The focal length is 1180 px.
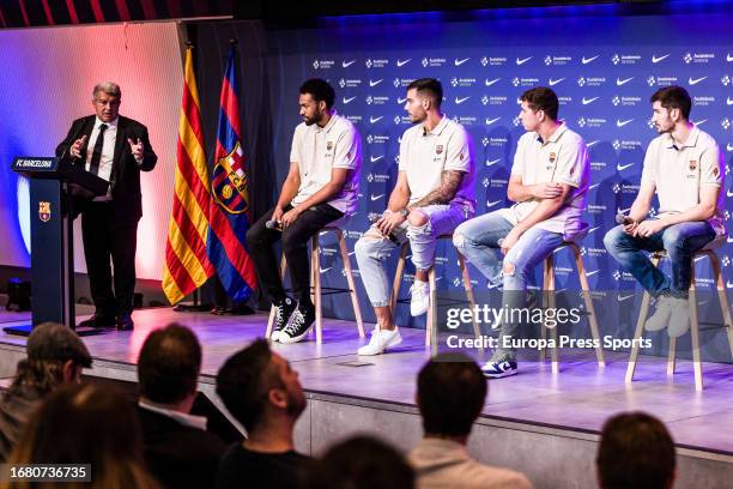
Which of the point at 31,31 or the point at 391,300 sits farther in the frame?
the point at 31,31

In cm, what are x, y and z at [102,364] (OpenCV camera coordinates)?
(-139, 63, 623)

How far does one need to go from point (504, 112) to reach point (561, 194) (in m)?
1.23

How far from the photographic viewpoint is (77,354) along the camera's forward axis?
336cm

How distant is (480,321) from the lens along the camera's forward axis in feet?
23.4

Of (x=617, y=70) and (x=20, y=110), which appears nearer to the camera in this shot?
(x=617, y=70)

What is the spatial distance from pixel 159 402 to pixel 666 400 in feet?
9.40

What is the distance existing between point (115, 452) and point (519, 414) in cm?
299

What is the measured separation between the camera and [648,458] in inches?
90.0

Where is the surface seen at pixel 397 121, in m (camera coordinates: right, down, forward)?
(0.19, -0.77, 7.43)

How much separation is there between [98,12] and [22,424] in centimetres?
626

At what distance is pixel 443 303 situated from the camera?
274 inches

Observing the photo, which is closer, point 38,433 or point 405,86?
point 38,433

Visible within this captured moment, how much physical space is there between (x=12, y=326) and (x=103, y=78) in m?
2.31

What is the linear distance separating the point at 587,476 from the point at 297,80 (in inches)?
165

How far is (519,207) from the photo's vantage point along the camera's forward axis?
20.0 feet

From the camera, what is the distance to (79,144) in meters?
6.89

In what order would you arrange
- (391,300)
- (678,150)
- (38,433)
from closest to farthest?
(38,433), (678,150), (391,300)

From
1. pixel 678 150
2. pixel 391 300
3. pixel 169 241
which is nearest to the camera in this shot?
pixel 678 150

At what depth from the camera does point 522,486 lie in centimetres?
249

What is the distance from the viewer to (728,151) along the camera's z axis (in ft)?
20.0

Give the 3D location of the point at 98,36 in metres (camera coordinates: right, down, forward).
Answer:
(-1.98, -1.53, 8.74)

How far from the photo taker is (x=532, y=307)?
639 cm
